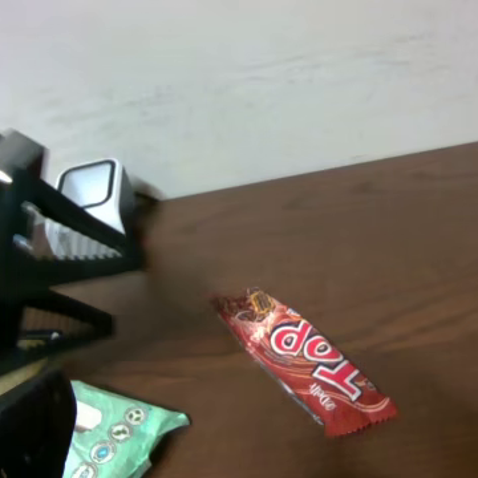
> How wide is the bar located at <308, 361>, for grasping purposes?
45 millimeters
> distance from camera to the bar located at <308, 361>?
291 millimeters
